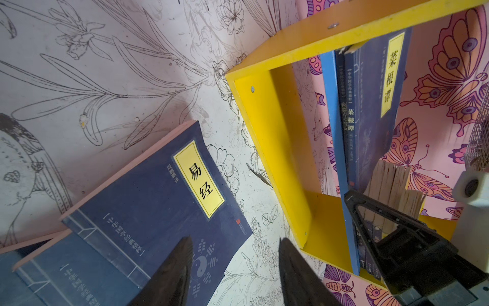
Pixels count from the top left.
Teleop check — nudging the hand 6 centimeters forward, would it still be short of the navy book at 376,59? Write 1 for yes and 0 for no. 1
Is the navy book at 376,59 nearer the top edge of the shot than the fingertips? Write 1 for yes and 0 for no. 1
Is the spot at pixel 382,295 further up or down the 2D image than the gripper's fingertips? down
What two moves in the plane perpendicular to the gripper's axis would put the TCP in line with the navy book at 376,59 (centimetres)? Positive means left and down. (-15.2, -8.6)
